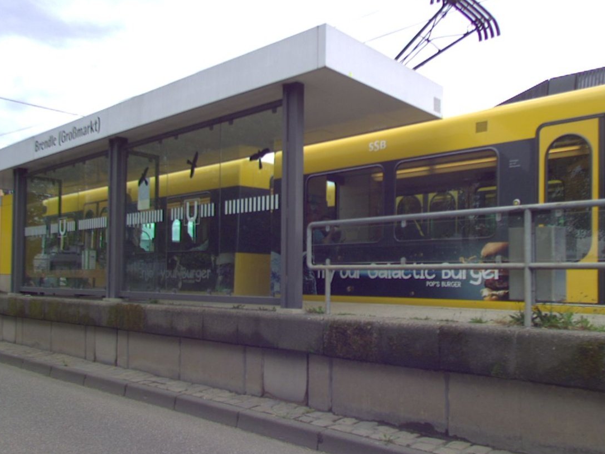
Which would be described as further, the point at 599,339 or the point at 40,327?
the point at 40,327

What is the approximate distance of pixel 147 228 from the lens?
8.71 metres

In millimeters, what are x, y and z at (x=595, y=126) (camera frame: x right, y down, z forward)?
(3204, -1065, 6122)

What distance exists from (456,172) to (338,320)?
5335mm

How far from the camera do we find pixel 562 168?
3972mm

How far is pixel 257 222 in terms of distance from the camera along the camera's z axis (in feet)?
33.6

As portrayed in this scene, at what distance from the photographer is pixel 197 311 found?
6287 millimetres

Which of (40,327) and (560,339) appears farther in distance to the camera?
(40,327)

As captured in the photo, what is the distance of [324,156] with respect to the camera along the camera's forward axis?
869 cm

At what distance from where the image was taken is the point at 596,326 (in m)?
3.89

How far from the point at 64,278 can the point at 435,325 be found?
7.05 m

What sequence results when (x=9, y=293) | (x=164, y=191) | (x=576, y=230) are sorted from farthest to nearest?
1. (x=164, y=191)
2. (x=9, y=293)
3. (x=576, y=230)

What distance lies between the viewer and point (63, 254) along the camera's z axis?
10287mm

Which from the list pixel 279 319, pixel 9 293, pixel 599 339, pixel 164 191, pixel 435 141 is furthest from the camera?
pixel 164 191

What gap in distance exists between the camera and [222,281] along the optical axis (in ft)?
33.0

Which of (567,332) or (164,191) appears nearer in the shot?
(567,332)

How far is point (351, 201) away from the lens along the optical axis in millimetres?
10766

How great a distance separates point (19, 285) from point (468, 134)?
8380 millimetres

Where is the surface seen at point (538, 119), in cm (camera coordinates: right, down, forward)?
(276, -121, 654)

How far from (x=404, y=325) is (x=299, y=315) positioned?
1.25 meters

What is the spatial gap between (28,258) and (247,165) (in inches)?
184

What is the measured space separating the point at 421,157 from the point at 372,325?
3.45 m

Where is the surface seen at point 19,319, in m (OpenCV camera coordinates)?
(-4.96, 1.58, 9.74)
